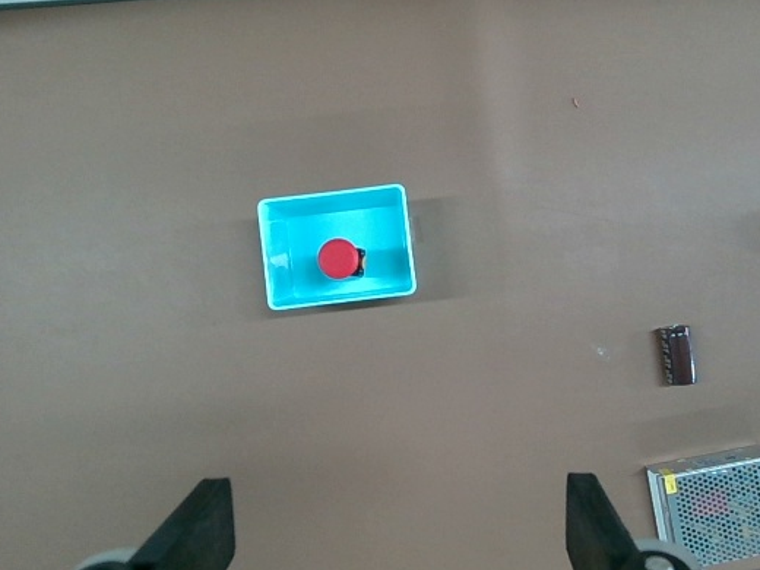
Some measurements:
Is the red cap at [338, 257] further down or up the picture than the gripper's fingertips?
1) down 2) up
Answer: 2
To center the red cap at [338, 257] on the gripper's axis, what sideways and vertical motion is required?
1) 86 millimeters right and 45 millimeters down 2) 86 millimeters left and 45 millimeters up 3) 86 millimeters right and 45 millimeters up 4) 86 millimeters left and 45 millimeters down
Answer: 2
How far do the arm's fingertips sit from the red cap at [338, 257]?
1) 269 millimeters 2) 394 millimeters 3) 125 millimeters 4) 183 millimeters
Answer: 2
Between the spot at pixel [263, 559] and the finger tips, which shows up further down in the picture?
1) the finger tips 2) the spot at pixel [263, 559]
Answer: 2
